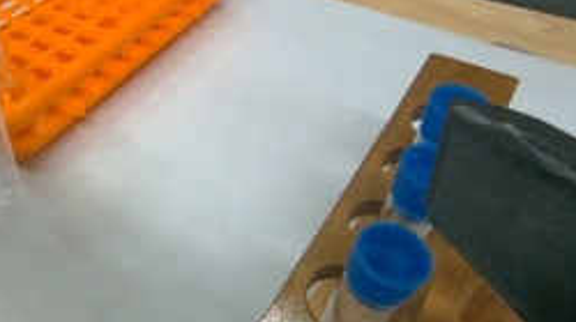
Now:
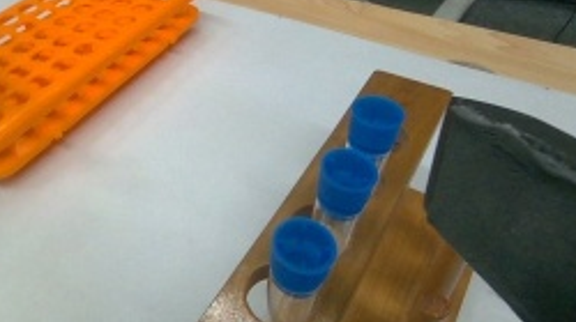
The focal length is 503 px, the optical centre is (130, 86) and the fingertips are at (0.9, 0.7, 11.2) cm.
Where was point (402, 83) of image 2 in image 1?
[461, 68]
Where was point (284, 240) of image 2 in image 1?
[367, 247]
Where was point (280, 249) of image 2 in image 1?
[365, 258]
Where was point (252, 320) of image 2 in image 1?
out of view
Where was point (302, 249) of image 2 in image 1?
[387, 258]
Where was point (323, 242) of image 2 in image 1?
[414, 252]
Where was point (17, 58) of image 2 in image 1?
[36, 31]
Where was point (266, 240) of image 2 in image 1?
[326, 240]
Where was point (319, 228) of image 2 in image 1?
[408, 236]
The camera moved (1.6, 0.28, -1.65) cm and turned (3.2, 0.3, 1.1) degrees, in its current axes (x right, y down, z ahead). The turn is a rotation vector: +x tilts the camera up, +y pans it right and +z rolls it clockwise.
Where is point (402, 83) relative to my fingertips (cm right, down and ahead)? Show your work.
Same point in image 1: (461, 68)
Lens distortion: small
Without the rotation = (461, 68) rotated by (-3.2, -0.3, -1.1) degrees = (457, 90)
Disparity in x = 457 - 402 = 55 px
Pixels from centre = 457 - 130 = 327 px
Depth = (focal length × move right - pixels from centre × move ahead) / disparity = (503 × 1.6 - 327 × (-1.65)) / 55 = (804.8 - (-539.55)) / 55 = 1344.35 / 55 = 24.4 cm
Right of the camera = (x - centre x) × depth / focal length = (402 - 130) × 24.4 / 503 = 13.2 cm
Down from the camera = (y - centre y) × depth / focal length = (83 - 86) × 24.4 / 503 = -0.1 cm
Offset = (right, down, depth) - fingertips = (13.2, -0.1, 24.4) - (0.9, 0.7, 11.2) = (12.3, -0.8, 13.2) cm
If I closed now, would that point be between the fingertips? no
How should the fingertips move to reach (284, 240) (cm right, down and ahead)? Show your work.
Same point in image 1: (367, 247)
Lens distortion: small
Without the rotation = (367, 247) rotated by (-3.2, -0.3, -1.1) degrees = (372, 273)
Disparity in x = 372 - 284 = 88 px
Pixels from centre = 372 - 130 = 242 px
Depth = (focal length × move right - pixels from centre × move ahead) / disparity = (503 × 1.6 - 242 × (-1.65)) / 88 = (804.8 - (-399.3)) / 88 = 1204.1 / 88 = 13.7 cm
Right of the camera = (x - centre x) × depth / focal length = (284 - 130) × 13.7 / 503 = 4.2 cm
Down from the camera = (y - centre y) × depth / focal length = (240 - 86) × 13.7 / 503 = 4.2 cm
Offset = (right, down, depth) - fingertips = (4.2, 4.2, 13.7) - (0.9, 0.7, 11.2) = (3.3, 3.5, 2.5) cm
If I closed now, would that point be between the fingertips? no
